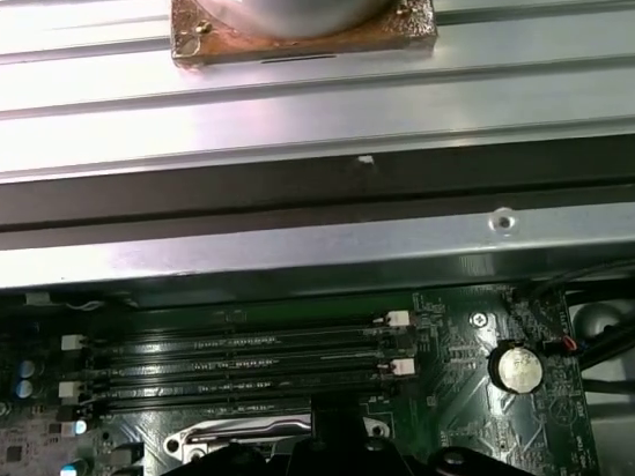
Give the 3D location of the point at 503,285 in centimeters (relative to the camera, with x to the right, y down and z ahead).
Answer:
(9.0, 2.3, 22.2)

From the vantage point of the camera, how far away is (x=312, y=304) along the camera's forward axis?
0.220m

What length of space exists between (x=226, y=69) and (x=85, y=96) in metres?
0.086

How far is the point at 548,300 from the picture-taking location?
220 mm

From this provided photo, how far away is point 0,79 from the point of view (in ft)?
0.896

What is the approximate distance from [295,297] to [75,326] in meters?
0.108

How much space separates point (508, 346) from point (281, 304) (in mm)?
106

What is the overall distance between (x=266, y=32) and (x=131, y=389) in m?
0.207

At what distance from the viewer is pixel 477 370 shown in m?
0.214

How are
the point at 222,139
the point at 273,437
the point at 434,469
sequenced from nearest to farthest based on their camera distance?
the point at 434,469 → the point at 273,437 → the point at 222,139

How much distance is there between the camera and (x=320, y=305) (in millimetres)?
220

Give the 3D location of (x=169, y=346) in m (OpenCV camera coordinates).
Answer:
(-0.070, 0.051, 0.217)

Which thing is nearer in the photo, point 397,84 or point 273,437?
point 273,437

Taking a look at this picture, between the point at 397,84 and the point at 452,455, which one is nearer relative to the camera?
the point at 452,455

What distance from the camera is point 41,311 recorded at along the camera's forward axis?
209 millimetres

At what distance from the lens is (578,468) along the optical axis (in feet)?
0.671

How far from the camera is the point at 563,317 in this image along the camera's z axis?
218 millimetres

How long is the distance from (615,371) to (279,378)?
6.53 inches

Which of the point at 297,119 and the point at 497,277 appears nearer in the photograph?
the point at 497,277

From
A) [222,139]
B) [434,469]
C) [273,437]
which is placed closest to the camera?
[434,469]

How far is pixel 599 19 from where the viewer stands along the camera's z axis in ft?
0.913

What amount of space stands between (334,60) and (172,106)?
0.100 m

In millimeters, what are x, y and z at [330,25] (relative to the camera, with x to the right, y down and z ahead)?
(7, -123, 264)
